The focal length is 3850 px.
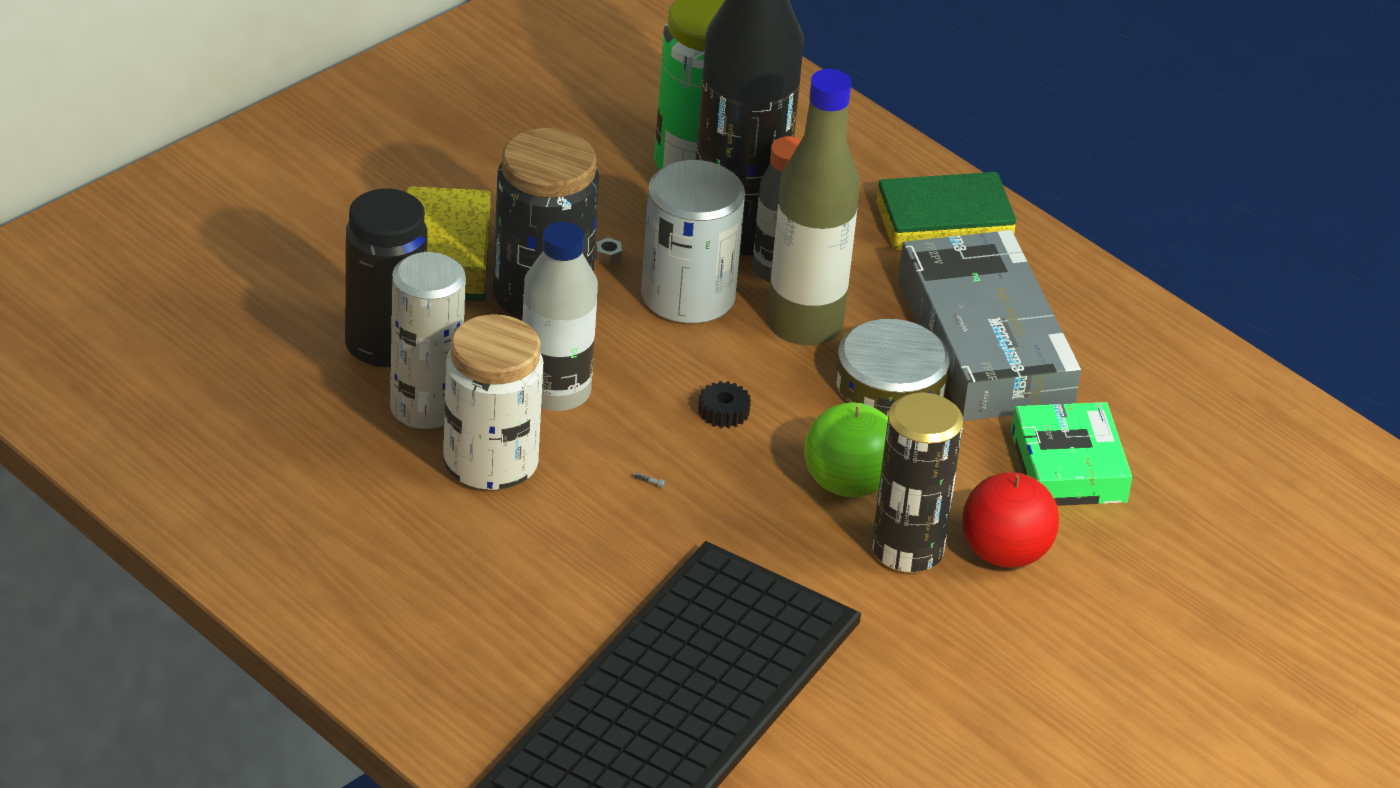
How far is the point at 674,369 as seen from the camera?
294.9 centimetres

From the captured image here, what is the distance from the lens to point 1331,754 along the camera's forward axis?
105.51 inches

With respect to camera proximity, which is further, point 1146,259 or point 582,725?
point 1146,259

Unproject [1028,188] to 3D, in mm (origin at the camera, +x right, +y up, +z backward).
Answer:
(395, 247, -4635)

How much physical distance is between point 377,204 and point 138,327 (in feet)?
0.736

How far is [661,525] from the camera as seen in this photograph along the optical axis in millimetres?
2814

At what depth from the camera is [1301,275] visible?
454.0 centimetres

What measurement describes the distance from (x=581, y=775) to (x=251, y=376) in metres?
0.490

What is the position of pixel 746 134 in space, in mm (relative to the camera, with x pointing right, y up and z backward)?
(36, 201, -2983)

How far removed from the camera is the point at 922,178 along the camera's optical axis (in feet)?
10.212

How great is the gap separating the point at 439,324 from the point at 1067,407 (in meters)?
0.481

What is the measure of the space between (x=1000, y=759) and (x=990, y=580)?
0.180 m

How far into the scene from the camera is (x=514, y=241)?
293.0cm

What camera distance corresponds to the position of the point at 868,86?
477.2 cm

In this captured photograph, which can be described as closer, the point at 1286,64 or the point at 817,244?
the point at 817,244

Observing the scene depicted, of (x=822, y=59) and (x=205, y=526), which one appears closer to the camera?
(x=205, y=526)

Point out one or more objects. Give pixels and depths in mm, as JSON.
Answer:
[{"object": "nut", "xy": [608, 251], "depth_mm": 3037}, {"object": "gear", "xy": [724, 404], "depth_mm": 2900}]

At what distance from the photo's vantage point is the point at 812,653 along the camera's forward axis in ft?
8.866
